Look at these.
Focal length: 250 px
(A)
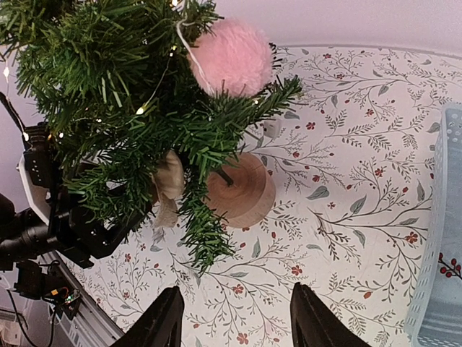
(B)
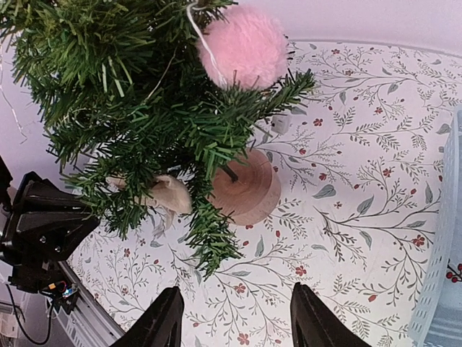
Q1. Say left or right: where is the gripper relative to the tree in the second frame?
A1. Right.

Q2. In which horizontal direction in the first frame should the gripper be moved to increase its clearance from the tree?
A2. Right.

